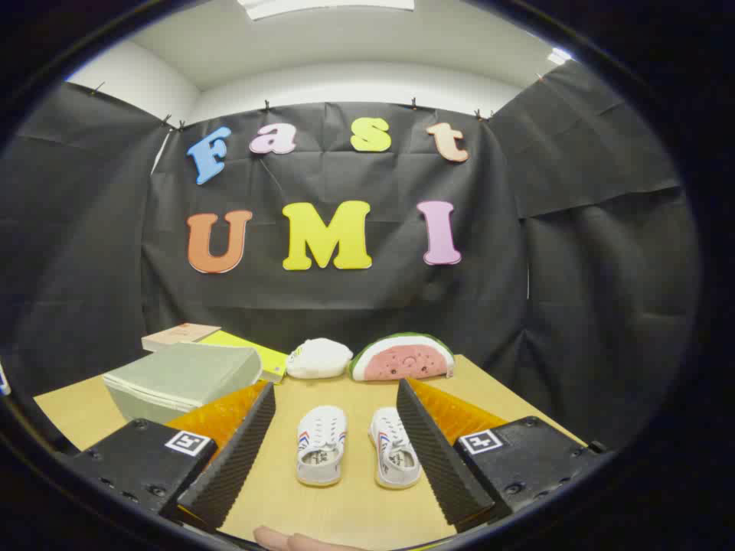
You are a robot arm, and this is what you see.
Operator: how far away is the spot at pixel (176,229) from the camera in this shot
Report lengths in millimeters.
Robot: I'd say 845 mm.
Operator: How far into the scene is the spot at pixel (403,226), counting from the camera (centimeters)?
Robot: Around 98.0 cm.
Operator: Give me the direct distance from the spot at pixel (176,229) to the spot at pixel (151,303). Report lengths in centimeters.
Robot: 41.5 cm or so.
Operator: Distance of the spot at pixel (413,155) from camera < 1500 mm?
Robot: Yep.
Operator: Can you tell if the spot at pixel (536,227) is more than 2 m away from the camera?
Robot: Nope.
